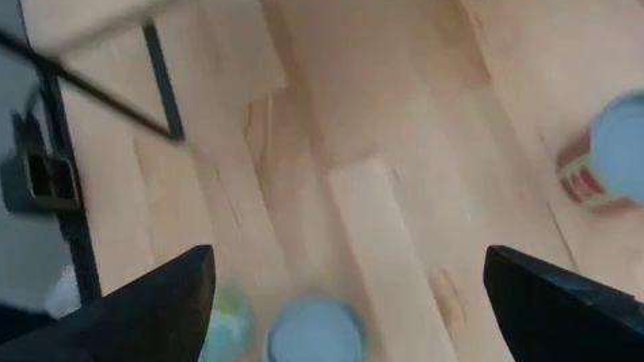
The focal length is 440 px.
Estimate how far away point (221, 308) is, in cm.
27.8
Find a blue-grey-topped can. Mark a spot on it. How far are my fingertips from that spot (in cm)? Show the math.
Where the fingertips would meet: at (358, 261), depth ≈ 10.9 cm
Blue-grey-topped can: at (313, 340), depth ≈ 27.1 cm
Ahead = object depth - fingertip depth = 27.1 - 10.9 = 16.2 cm
Right of the fingertips ≈ -1.2 cm
Down from the fingertips ≈ 7.7 cm
Distance = sqrt(ahead^2 + right^2 + down^2) = sqrt(16.2^2 + (-1.2)^2 + 7.7^2) = 18.0 cm
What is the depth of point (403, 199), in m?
0.306
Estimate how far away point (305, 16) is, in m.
0.349
